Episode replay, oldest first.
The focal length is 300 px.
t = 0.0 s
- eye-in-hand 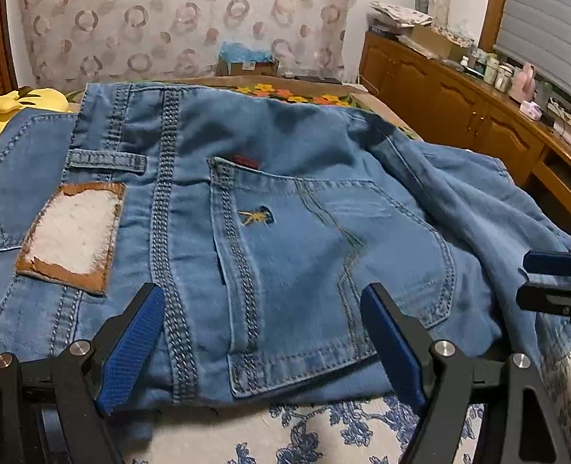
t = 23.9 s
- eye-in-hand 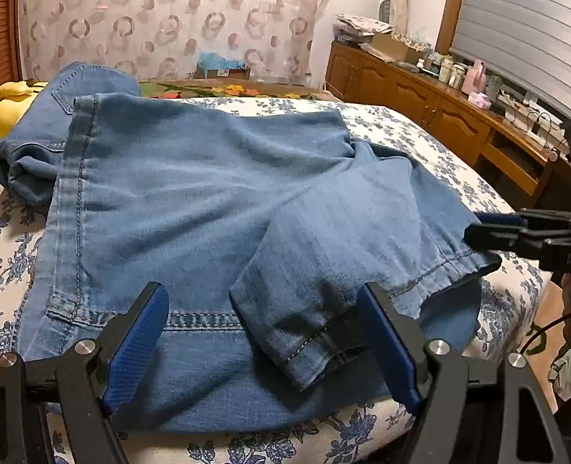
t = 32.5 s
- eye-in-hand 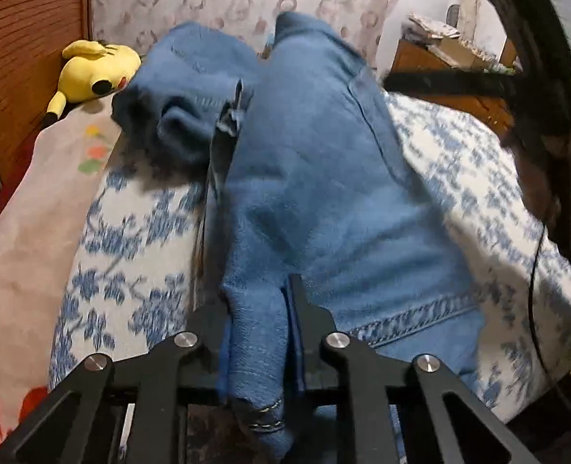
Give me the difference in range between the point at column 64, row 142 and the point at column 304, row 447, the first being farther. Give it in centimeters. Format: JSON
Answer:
{"value_cm": 44.0}
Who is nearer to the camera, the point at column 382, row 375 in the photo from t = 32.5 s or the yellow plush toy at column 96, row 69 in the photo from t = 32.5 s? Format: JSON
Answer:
{"value": "point at column 382, row 375 in the photo from t = 32.5 s"}
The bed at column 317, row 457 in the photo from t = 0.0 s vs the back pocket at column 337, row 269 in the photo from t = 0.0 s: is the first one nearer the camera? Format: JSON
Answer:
{"value": true}
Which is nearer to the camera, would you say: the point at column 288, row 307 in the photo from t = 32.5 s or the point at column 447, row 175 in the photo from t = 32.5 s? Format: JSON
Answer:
{"value": "point at column 288, row 307 in the photo from t = 32.5 s"}
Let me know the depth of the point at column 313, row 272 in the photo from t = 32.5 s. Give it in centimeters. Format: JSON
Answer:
{"value_cm": 13.2}
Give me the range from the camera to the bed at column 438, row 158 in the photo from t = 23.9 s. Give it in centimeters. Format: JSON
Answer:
{"value_cm": 42.6}
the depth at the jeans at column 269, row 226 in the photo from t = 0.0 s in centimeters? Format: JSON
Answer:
{"value_cm": 19.0}
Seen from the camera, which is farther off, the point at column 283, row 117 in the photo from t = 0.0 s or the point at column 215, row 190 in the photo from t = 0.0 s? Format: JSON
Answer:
{"value": "point at column 283, row 117 in the photo from t = 0.0 s"}
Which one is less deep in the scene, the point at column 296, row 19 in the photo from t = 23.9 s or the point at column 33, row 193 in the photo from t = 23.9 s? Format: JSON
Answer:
{"value": "point at column 33, row 193 in the photo from t = 23.9 s"}
